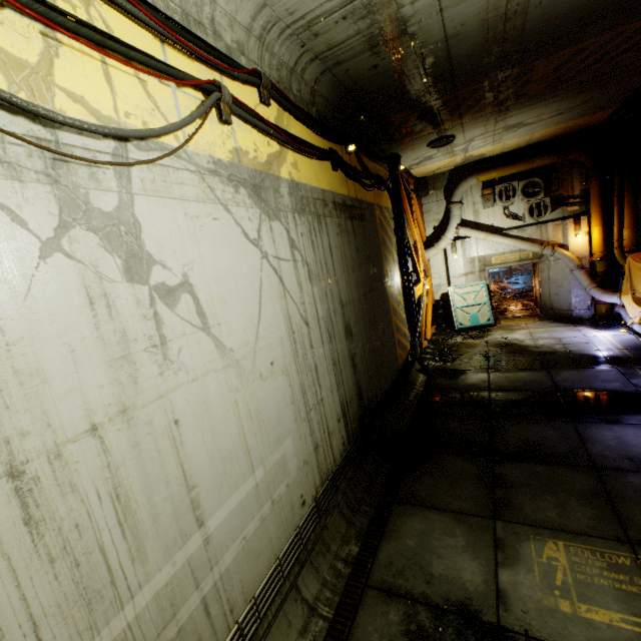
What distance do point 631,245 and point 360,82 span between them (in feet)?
39.8

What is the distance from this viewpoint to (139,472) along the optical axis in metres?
2.37

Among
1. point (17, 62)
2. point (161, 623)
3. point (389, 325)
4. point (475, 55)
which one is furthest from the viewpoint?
point (389, 325)

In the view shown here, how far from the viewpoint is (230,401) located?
323 cm

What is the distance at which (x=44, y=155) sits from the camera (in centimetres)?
202

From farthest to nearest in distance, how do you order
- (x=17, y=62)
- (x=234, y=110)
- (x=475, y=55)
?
(x=475, y=55), (x=234, y=110), (x=17, y=62)

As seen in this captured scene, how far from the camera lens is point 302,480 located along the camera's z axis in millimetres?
4242

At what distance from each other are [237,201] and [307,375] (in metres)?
2.45

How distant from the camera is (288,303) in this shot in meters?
4.33

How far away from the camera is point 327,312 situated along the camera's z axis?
17.4 ft

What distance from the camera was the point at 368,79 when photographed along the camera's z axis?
576cm

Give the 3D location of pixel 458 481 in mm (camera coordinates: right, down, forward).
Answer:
(2397, 2798, 5578)

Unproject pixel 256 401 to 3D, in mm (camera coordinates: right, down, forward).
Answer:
(-711, 901, 3582)

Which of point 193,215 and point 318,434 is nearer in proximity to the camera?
point 193,215

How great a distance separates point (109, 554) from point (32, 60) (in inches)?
127

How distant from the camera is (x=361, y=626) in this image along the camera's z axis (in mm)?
3662

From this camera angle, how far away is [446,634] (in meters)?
3.43

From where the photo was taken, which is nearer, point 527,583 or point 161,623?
point 161,623

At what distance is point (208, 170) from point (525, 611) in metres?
5.79

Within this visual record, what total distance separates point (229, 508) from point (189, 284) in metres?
2.17

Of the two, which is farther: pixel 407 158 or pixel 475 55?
pixel 407 158

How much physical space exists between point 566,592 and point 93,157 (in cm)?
623

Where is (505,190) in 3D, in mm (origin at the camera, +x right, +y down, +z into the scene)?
(7621, -5349, 13219)
